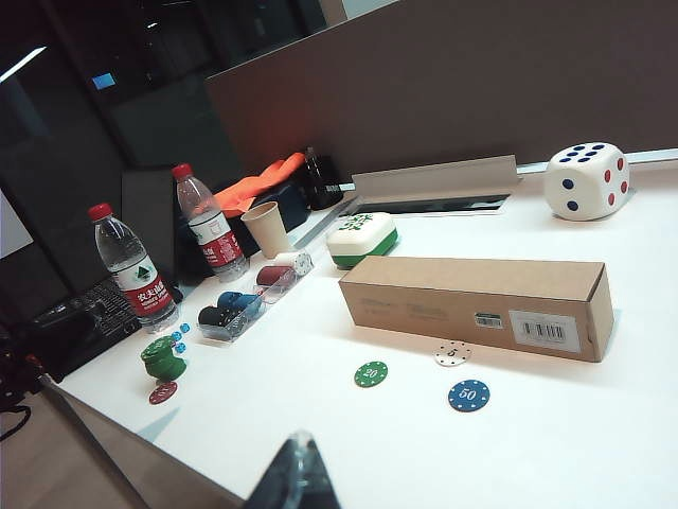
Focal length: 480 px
> What forward advance puts the fingertips level with the blue chip at (469,395)? No need to be exact. Reply in plain English.
The along-axis distance from the fingertips to the blue chip at (469,395) works out to 0.25 meters.
> After a 0.7 meters push forward along its pointing axis, is the end effector still shy of the white chip at (452,352)?
no
> What depth does the camera see the box at (549,308) at? No need to be exact. Reply in plain English.
Relative to the camera, the box at (549,308) sits at a depth of 0.43 meters.
> Quick sanity check: is the green chip at (371,373) closer than 0.19 meters to the end effector tips?
no
> gripper to the box at (549,308): go left or go right? Reply in plain English.
Horizontally, the box at (549,308) is offset from the gripper to the right.
> L/R offset to the white chip at (452,352) from the tips? No need to be exact. Reply in plain English.
The left/right gap between the gripper fingers and the white chip at (452,352) measures 0.12 meters to the right.
